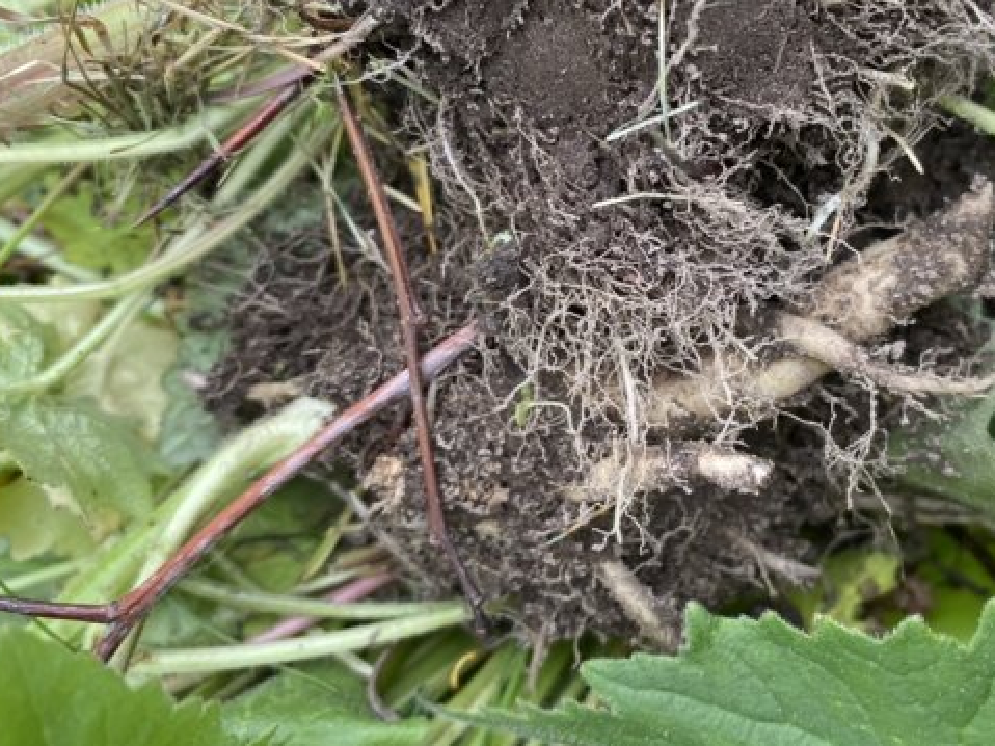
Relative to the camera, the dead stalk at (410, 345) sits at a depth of 40.9 cm.
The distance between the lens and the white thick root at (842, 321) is 39.5 cm.
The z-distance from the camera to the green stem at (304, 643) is 43.1 cm.
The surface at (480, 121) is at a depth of 39.9 cm.
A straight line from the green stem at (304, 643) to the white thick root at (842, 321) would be 13.9 cm long.
